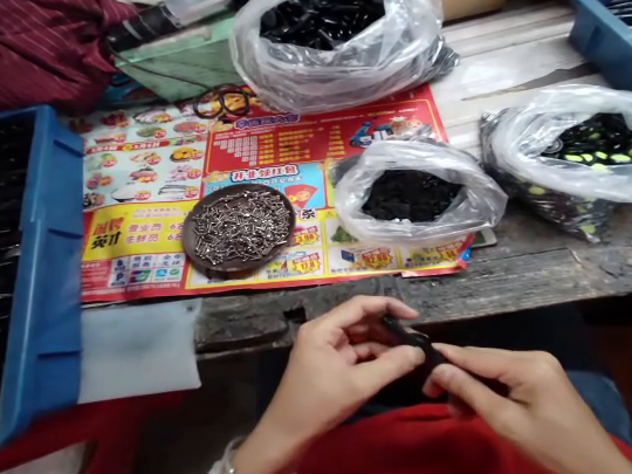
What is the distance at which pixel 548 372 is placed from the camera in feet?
0.779

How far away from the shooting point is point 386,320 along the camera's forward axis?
0.975 ft

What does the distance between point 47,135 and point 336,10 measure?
359 mm

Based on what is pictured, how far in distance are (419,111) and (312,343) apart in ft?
1.100

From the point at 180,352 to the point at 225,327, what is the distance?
0.056 m

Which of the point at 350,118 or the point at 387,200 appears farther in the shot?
the point at 350,118

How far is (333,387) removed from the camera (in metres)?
0.252

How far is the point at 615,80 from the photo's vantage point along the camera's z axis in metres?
0.342

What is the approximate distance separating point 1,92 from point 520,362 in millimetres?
631

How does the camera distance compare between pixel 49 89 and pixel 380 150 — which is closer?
pixel 380 150

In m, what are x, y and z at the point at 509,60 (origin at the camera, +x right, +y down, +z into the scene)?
(0.240, -0.286, 0.388)

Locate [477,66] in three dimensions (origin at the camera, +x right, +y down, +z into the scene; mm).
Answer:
(202, -278, 397)

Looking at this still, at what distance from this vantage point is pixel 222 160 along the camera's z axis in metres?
0.442

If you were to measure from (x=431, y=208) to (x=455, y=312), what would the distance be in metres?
0.118

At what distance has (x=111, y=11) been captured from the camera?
0.365 meters

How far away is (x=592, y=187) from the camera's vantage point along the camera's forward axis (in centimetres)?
27.1

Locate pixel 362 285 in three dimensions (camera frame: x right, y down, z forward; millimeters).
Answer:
(42, 54, 339)

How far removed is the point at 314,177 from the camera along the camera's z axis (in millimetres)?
403

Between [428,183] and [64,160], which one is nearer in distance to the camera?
[428,183]

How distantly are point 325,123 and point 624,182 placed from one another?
12.07 inches

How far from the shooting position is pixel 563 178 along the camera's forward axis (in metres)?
0.274
